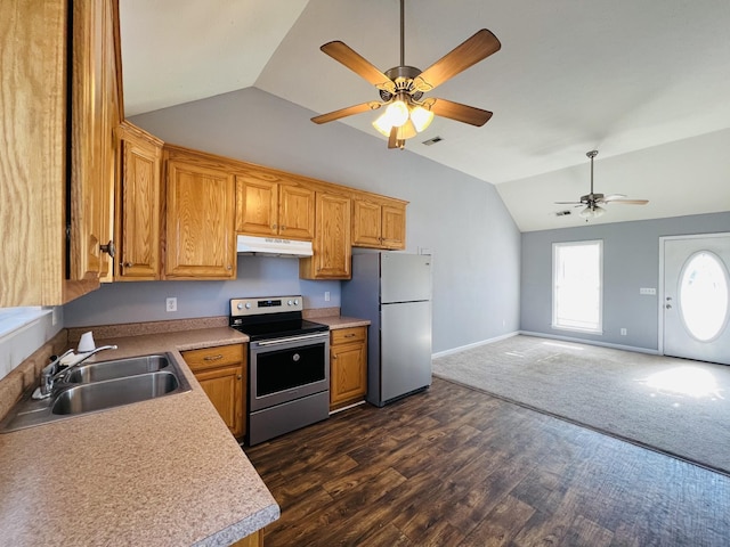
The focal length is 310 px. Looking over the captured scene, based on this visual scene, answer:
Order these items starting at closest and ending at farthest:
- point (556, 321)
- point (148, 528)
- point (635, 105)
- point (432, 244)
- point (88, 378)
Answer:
point (148, 528) → point (88, 378) → point (635, 105) → point (432, 244) → point (556, 321)

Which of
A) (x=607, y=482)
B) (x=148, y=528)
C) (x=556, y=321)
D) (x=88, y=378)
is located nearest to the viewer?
(x=148, y=528)

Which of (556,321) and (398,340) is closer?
(398,340)

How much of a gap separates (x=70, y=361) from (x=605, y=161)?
640 centimetres

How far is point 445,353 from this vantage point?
5.04 metres

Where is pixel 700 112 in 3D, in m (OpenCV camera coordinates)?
(3.57, -1.71, 3.24)

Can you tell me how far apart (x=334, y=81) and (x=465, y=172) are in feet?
10.6

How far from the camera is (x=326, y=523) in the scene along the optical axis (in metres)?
1.74

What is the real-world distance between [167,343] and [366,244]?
2.11 meters

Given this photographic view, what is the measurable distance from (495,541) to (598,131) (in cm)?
432

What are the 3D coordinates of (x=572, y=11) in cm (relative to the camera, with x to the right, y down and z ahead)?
(138, -174, 203)

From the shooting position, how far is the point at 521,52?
7.93ft

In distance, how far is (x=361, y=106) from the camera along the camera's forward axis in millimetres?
2045

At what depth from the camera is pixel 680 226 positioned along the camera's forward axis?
5.13 m

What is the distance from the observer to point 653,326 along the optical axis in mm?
5375

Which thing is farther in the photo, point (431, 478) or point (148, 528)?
point (431, 478)

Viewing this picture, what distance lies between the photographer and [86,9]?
573 mm

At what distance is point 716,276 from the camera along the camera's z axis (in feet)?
15.9

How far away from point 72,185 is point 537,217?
23.6 ft

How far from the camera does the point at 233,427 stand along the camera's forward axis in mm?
2363

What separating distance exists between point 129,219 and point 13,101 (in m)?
1.76

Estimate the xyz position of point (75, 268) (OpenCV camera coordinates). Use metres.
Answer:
(-0.52, -0.01, 0.55)
